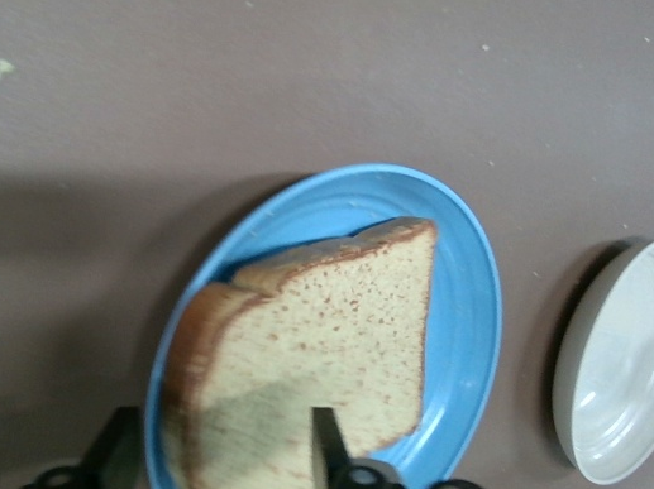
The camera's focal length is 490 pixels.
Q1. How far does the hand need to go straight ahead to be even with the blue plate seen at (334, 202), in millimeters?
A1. 57 millimeters

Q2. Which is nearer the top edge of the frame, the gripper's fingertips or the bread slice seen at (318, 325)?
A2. the bread slice seen at (318, 325)

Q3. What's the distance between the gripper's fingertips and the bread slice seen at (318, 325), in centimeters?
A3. 5.6 centimeters

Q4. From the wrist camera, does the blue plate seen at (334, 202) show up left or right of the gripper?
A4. right

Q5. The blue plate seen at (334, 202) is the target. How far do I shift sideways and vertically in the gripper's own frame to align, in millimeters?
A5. right by 45 millimeters / up by 76 millimeters

